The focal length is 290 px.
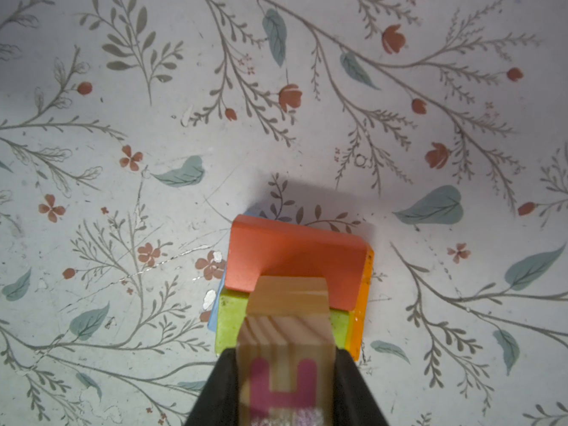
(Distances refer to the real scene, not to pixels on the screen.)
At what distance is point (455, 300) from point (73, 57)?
231 mm

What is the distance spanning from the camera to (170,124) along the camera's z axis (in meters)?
0.145

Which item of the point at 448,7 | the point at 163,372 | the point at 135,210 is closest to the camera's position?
the point at 448,7

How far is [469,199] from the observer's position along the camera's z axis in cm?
14.4

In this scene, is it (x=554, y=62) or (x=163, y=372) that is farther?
(x=163, y=372)

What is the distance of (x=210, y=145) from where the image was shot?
14.6cm

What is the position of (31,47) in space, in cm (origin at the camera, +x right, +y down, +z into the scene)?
(-12.6, -7.7, 14.1)

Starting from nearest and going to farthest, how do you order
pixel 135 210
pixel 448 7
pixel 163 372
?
1. pixel 448 7
2. pixel 135 210
3. pixel 163 372

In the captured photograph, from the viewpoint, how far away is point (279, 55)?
13.4 cm

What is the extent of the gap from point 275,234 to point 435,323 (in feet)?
0.350

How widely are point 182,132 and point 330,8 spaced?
90mm

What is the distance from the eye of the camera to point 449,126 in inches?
5.37

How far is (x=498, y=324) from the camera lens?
157 mm

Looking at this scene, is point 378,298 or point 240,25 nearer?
point 240,25

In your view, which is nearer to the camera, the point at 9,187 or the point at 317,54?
the point at 317,54

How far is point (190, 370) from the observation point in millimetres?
177

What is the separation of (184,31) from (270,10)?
4.2 cm

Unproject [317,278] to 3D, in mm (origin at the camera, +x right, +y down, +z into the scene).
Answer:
(15, 26, 124)

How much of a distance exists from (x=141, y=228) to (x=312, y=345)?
119 millimetres

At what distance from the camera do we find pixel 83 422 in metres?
0.191

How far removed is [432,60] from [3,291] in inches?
10.42

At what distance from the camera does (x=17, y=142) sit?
0.499 ft

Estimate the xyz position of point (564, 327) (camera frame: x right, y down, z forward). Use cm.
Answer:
(15.3, 5.8, 15.5)
